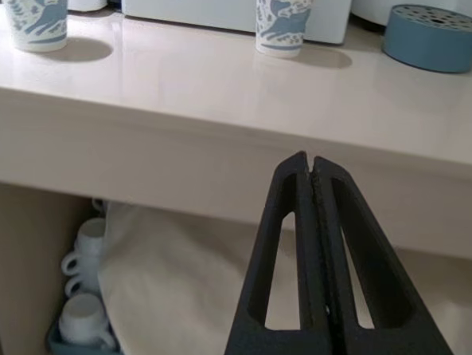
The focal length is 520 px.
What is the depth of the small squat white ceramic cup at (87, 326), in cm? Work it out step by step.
True size ≈ 7.6 cm
Opposite edges: (85, 345), (93, 294)
Apparent size = √((93 - 85)² + (345 - 294)²) = 52 px
Depth = focal length × true size / apparent size = 520 × 7.6 / 52 = 76.0 cm
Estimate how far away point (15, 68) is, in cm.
48.2
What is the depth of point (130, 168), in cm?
48.3
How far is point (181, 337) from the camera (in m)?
0.737
